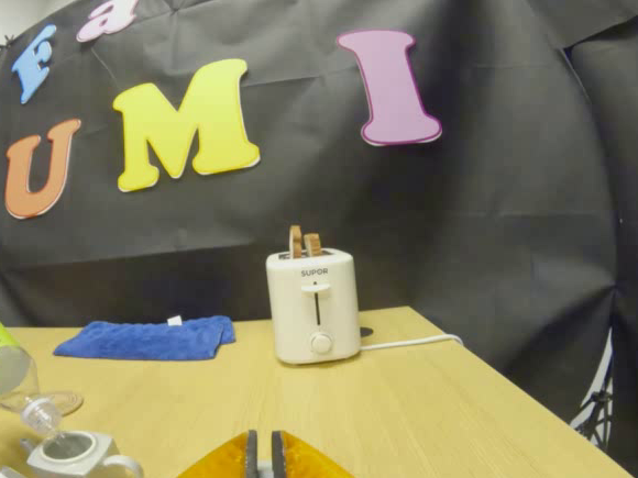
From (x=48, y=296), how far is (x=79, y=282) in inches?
5.24

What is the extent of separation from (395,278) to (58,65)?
4.101 ft

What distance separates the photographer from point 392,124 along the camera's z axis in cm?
63.3

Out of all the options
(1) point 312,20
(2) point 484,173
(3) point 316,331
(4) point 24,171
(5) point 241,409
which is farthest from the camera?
(4) point 24,171

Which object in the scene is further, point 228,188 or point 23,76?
point 23,76

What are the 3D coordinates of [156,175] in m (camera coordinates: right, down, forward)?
(-0.356, -0.172, 0.715)

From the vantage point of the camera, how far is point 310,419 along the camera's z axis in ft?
0.994

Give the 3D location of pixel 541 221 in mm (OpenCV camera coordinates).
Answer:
(447, -55, 596)

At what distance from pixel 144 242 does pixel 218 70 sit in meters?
0.484

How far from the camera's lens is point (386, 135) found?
63.7 centimetres

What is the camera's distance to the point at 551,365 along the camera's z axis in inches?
22.36

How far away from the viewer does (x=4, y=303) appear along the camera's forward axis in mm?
726

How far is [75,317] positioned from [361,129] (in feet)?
2.735

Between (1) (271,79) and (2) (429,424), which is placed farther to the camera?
(1) (271,79)

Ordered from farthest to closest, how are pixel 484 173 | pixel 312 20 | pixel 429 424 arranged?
pixel 312 20, pixel 484 173, pixel 429 424

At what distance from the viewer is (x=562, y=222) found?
58.0cm

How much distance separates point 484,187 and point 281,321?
1.589ft

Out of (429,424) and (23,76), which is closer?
(429,424)

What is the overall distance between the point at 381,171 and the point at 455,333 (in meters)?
0.394

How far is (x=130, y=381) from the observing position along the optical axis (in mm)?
394

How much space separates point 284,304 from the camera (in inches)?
18.10

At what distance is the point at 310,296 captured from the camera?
451mm

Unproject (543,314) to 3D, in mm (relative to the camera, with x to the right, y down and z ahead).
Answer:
(463, 152, 586)
